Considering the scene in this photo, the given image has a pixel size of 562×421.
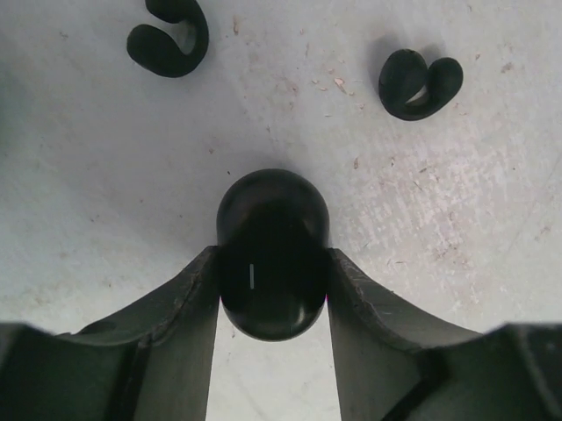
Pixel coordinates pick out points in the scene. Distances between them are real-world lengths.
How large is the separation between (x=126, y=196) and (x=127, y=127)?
2.6 centimetres

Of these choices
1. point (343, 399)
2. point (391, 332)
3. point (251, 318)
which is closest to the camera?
point (391, 332)

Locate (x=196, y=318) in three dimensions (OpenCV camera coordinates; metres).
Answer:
(-0.023, 0.029, 0.102)

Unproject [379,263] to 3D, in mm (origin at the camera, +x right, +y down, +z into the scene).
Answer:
(41, 22, 156)

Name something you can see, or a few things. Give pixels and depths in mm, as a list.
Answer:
- glossy black pebble-shaped charging case (271, 211): 124 mm

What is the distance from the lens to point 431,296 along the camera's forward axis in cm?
16.3

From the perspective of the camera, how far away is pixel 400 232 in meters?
0.151

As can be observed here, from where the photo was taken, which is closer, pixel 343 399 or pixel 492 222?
pixel 343 399

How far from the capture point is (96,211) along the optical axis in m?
0.144

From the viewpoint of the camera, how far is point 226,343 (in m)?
0.169

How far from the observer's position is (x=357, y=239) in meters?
0.152

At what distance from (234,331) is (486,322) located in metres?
0.113

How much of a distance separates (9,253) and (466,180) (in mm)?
182

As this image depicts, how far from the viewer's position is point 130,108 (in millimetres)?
131

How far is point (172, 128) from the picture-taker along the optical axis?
13.4cm

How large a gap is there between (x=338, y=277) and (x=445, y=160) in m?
0.063

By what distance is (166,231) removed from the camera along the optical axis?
14.8cm
